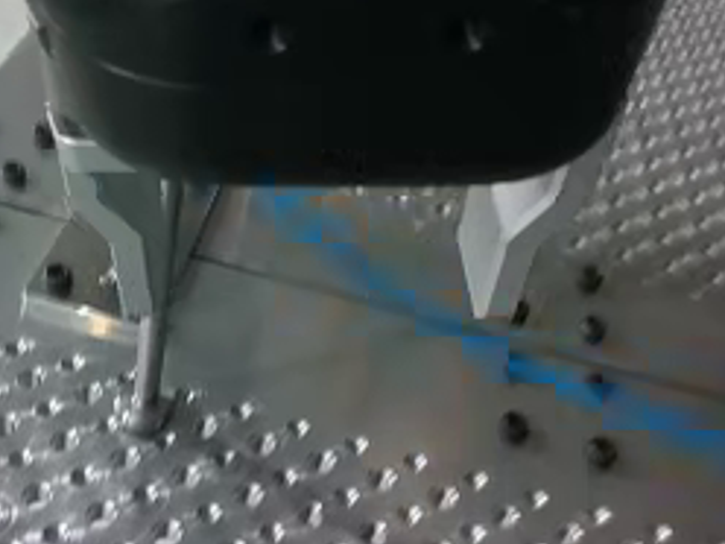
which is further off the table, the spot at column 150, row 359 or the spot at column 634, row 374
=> the spot at column 150, row 359
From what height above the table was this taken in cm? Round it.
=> 24 cm
